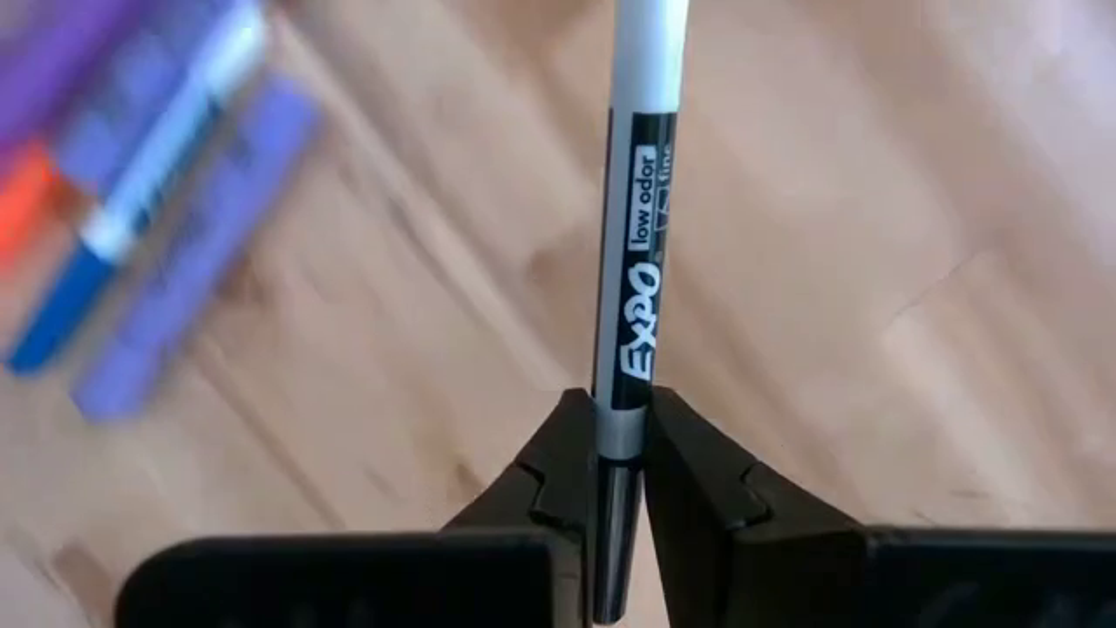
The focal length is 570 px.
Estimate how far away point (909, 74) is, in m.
0.179
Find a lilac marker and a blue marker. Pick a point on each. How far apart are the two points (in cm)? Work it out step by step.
Lilac marker: at (241, 184), depth ≈ 16.9 cm
Blue marker: at (231, 54), depth ≈ 17.3 cm
Gap across the image ≈ 4.1 cm
Depth gap = 17.3 - 16.9 = 0.4 cm
Straight-line distance = √(gap across the image² + depth gap²) = √(4.1² + 0.4²) = 4.1 cm
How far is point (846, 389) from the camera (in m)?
0.184
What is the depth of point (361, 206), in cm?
18.3
